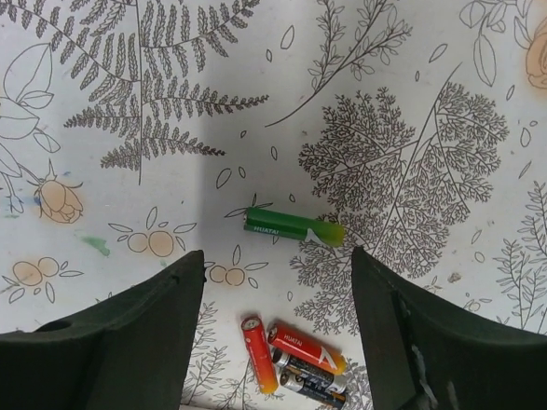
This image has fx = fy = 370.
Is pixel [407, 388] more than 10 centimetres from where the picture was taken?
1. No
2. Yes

1

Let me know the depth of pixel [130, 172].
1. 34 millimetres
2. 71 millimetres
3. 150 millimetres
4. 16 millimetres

3

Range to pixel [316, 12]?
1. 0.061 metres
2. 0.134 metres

2

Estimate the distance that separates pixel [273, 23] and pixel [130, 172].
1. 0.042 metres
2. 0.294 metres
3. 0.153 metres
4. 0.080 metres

4

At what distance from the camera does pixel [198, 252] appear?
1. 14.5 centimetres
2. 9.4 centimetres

1

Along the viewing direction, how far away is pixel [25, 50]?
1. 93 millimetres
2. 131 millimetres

2

